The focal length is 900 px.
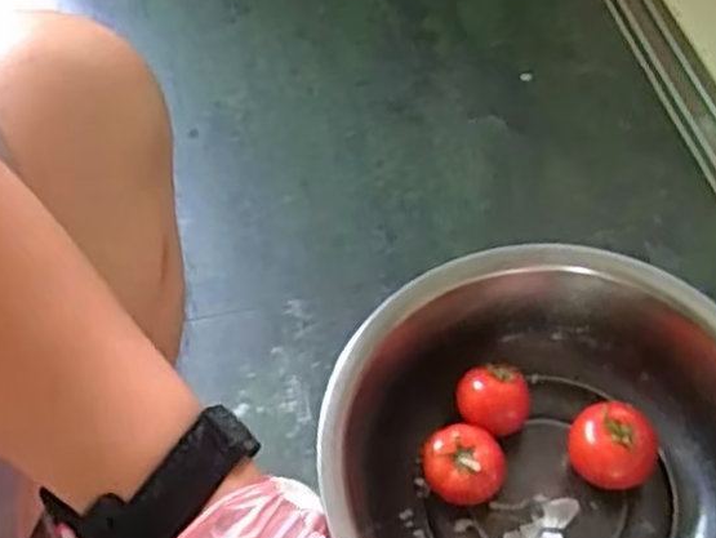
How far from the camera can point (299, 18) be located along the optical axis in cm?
114.3

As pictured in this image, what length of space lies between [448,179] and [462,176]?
1.8 cm

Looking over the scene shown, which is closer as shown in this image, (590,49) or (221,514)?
(221,514)

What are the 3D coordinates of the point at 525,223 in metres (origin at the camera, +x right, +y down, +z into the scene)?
(0.180, -0.048, 0.958)

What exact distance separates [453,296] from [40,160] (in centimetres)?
47.0

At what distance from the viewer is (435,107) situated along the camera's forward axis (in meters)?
1.054

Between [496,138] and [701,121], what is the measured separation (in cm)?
24.1

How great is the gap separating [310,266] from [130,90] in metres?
0.517

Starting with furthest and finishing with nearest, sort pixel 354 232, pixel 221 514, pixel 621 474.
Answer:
pixel 354 232, pixel 621 474, pixel 221 514

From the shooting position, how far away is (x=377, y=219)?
0.956 meters

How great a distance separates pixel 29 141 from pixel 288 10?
0.821 meters

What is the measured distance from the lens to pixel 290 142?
101.4 centimetres

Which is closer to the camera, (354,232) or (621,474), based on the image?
(621,474)

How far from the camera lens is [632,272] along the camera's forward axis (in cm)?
78.9

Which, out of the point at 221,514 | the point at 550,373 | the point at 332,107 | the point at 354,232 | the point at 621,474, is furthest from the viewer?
the point at 332,107

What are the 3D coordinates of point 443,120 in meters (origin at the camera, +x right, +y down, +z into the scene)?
(0.100, -0.174, 1.045)

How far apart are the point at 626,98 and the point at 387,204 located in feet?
1.042

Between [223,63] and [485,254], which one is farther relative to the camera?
[223,63]

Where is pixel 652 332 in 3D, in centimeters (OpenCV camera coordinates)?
(26.1, 5.6, 79.3)

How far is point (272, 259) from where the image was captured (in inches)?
36.60

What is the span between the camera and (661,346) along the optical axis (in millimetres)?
792

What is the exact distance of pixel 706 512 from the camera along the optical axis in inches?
29.77

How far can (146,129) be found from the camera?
430 mm
